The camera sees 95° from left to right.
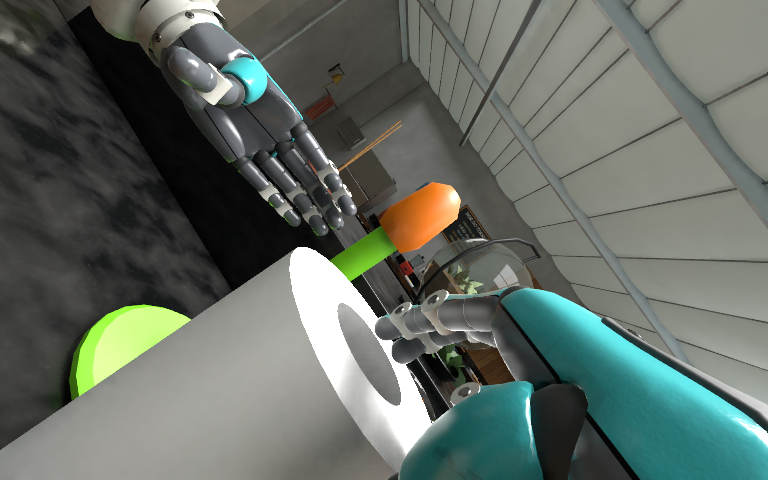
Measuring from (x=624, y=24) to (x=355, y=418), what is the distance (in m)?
2.149

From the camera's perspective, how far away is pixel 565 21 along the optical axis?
1.987 m

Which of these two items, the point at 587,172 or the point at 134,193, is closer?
the point at 134,193

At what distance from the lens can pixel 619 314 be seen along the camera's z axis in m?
3.632

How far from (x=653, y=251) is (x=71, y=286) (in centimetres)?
310.5

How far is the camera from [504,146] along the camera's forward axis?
148.44 inches

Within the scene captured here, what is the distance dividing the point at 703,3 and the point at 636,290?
94.08 inches

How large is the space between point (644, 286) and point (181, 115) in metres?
3.454

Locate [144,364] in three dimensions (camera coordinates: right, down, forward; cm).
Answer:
(-8.2, 4.2, 11.9)

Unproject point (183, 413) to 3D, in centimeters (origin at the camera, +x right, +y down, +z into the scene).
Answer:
(-5.6, 4.9, 9.8)

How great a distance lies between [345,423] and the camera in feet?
0.294

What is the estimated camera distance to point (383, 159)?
15.815 ft

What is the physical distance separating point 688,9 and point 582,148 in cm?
114.0

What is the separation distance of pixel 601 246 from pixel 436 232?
11.040 ft

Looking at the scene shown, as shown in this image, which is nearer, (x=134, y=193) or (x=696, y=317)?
(x=134, y=193)

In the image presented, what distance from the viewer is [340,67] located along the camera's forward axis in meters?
4.122

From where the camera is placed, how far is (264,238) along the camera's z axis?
498 millimetres

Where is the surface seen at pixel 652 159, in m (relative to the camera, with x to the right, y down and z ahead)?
(1.517, -0.455, 1.977)

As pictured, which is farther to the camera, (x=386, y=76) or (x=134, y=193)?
(x=386, y=76)

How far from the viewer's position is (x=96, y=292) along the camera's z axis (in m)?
0.301

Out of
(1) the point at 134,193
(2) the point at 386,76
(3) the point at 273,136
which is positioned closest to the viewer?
(3) the point at 273,136

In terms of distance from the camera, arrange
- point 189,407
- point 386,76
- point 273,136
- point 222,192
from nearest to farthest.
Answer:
point 189,407, point 273,136, point 222,192, point 386,76

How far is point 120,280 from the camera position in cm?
33.2
